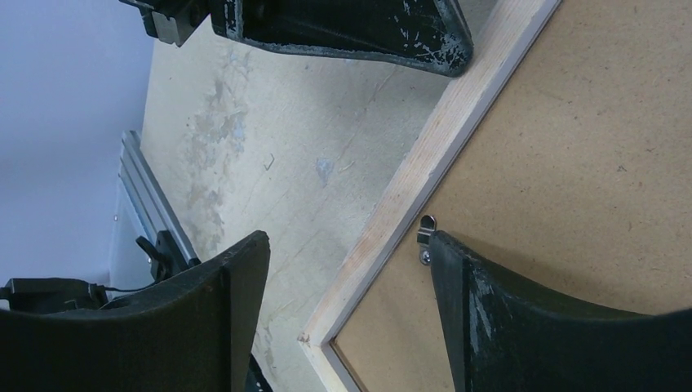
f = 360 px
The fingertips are 4.0cm off the table.
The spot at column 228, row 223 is 0.0cm above the table.
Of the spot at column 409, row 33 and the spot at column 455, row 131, the spot at column 455, row 131 is lower.
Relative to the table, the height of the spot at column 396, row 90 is 0.0cm.
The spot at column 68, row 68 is 7.0cm above the table.
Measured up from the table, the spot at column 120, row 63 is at 1.9cm.
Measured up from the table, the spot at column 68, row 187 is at 6.4cm.
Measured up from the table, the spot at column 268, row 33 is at 7.8cm.
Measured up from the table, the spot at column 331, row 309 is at 1.9cm.
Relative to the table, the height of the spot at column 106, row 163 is 2.1cm.
